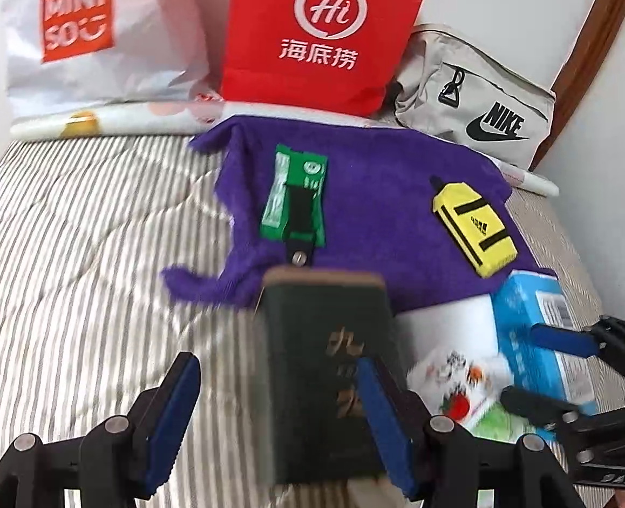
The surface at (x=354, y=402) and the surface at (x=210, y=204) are 8.4 inches apart.
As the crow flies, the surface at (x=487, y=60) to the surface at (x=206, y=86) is 16.3 inches.
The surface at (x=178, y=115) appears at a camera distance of 12.2 inches.
